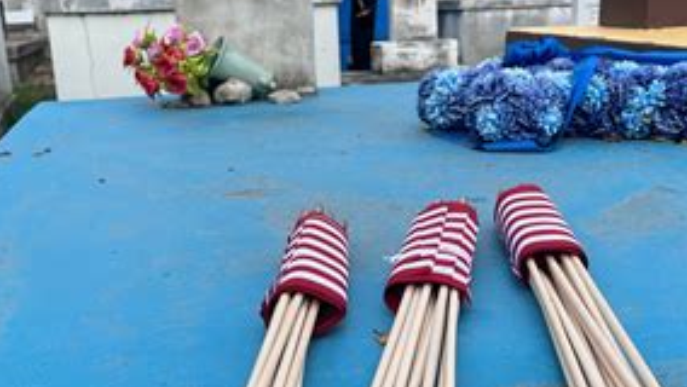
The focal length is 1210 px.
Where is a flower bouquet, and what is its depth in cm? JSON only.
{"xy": [170, 64], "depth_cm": 232.0}
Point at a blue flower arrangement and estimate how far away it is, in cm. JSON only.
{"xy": [603, 102], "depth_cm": 183.4}
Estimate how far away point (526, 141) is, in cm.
180.9
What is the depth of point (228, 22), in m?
2.52
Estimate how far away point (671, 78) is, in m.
1.81
